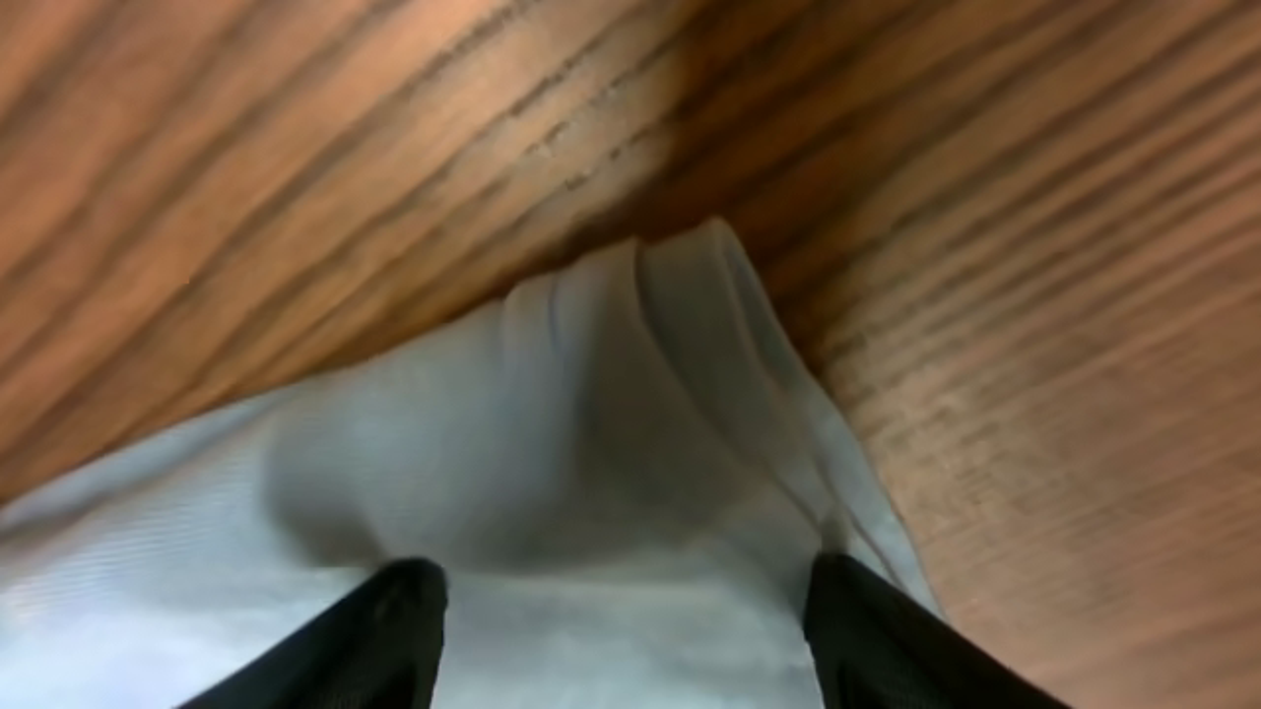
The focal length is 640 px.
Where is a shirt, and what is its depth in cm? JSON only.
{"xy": [592, 434], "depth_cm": 8.8}
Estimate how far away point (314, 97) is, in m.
0.076
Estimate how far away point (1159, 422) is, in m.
0.087
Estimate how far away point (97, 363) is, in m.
0.095
